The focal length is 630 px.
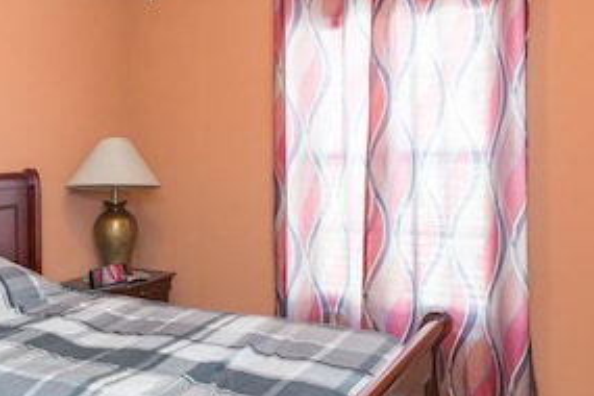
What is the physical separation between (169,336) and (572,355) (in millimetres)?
1830

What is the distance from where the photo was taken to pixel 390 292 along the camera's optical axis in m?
3.30

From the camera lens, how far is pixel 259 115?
3647mm

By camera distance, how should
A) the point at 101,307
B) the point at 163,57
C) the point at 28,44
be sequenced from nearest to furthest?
the point at 101,307, the point at 28,44, the point at 163,57

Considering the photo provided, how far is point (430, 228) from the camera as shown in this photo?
127 inches

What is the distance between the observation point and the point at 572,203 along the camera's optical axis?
3046mm

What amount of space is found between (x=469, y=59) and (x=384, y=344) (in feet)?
4.91

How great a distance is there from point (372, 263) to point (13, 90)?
2.06m

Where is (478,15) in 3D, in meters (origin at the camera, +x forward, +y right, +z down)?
(3.06, 0.81, -0.85)

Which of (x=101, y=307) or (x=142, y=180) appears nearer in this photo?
(x=101, y=307)

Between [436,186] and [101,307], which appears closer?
[101,307]

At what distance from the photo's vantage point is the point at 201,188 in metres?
3.84

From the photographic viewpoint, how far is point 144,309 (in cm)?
266

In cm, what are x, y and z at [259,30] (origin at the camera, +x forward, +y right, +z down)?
(359, -23, -97)

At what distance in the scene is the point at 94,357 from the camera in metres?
2.04

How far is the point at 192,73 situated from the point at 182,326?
1.87 metres

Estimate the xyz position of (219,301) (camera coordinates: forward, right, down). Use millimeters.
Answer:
(3844, -487, 622)

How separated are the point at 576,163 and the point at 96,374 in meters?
2.24

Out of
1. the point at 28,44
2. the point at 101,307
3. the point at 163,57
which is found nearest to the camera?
the point at 101,307

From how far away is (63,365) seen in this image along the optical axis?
193 cm

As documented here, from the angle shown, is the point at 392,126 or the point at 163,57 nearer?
the point at 392,126

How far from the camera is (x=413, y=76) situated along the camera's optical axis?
3.20 metres

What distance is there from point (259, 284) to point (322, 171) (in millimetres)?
786
